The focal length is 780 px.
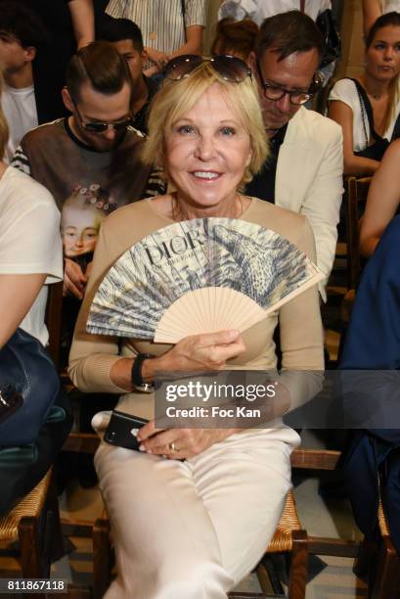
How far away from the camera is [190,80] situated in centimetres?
171

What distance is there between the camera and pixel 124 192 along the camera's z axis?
231 cm

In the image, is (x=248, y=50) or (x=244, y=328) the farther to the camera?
(x=248, y=50)

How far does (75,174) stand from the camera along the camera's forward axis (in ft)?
7.54

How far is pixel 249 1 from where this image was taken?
136 inches

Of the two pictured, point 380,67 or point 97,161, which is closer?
point 97,161

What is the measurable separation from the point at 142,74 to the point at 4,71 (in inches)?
20.7

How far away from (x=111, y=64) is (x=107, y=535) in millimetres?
1367

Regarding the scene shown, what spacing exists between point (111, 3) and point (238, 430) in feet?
8.12

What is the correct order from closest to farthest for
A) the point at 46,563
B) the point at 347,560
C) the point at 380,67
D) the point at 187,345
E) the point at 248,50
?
1. the point at 187,345
2. the point at 46,563
3. the point at 347,560
4. the point at 248,50
5. the point at 380,67

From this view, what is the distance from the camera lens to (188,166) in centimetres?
172

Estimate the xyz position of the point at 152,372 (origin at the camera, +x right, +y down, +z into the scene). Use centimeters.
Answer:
(-10, 15, 160)

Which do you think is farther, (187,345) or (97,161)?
(97,161)

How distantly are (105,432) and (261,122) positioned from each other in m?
0.78

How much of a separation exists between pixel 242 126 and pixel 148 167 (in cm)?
65

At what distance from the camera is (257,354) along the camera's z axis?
175cm

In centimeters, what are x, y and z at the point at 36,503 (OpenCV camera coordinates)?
(-35, 44, 168)

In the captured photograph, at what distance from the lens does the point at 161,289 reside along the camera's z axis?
60.6 inches

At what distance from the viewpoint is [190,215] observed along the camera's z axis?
1782 millimetres

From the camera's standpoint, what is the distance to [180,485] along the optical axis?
59.9 inches

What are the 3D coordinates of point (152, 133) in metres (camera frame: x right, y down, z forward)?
(-0.11, -0.38, 1.80)

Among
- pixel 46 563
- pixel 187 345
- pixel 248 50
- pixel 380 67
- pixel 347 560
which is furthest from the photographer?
pixel 380 67

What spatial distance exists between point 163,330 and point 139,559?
44 cm
